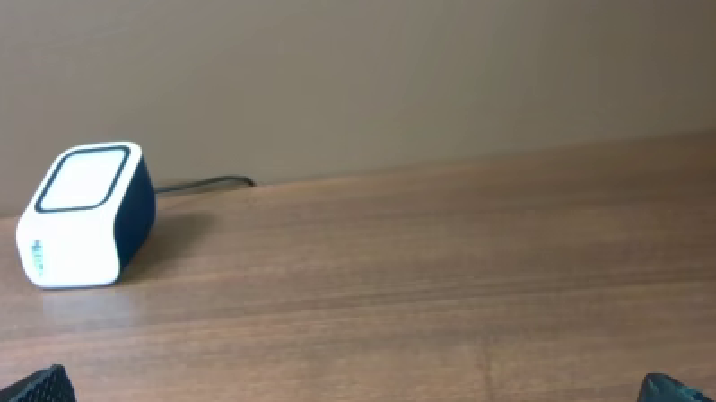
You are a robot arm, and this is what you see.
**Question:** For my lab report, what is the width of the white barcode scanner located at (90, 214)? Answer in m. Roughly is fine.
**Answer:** About 0.11 meters.

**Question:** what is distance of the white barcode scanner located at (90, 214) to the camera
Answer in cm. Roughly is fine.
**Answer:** About 48 centimeters.

